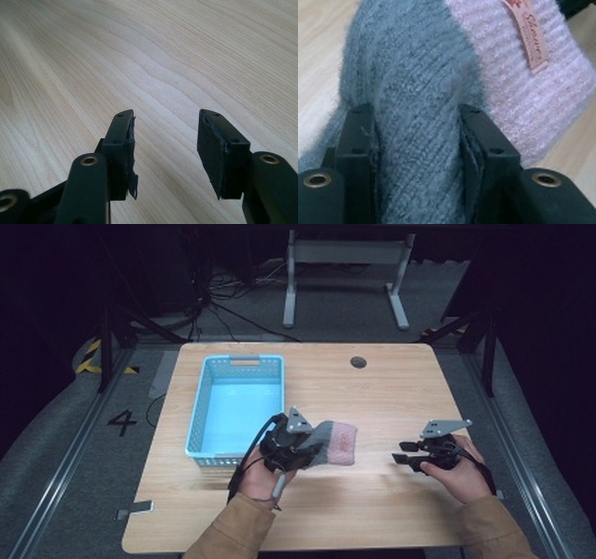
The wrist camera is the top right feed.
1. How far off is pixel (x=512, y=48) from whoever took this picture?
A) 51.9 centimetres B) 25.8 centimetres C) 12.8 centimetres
C
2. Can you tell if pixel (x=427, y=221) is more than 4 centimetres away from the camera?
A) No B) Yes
B
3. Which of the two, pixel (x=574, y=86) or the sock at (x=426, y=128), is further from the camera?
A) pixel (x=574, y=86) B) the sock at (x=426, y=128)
A
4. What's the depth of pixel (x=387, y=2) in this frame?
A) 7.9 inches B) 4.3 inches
B
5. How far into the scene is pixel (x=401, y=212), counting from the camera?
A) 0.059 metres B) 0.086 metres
B
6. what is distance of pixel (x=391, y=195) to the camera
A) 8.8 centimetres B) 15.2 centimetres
A
